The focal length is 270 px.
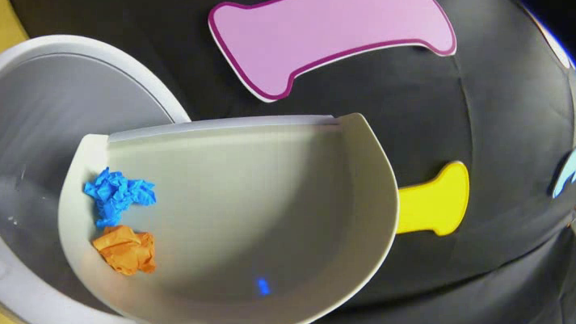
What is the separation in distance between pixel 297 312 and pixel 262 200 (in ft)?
0.25

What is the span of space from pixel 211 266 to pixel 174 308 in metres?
0.04

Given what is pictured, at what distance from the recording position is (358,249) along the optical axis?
5.19 inches

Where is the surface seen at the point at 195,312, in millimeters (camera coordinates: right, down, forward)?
(-44, 86, 104)

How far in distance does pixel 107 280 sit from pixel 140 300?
0.073 ft

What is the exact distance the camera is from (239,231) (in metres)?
0.14

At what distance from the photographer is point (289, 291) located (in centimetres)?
12.5

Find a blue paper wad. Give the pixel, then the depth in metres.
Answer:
[117, 194], 0.139 metres

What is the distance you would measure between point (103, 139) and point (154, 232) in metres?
0.09

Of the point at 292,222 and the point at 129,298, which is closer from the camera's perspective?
the point at 129,298

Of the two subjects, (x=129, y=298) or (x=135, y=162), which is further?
(x=135, y=162)

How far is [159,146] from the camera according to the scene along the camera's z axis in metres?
0.16

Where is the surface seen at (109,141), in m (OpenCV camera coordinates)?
(-0.128, -0.022, 0.157)

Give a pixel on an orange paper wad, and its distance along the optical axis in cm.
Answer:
[125,249], 12.0 cm

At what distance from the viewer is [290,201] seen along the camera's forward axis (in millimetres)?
155

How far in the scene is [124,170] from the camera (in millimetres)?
153

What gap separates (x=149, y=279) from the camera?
0.12 metres

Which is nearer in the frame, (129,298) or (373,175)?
(129,298)

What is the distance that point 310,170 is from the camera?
166 mm
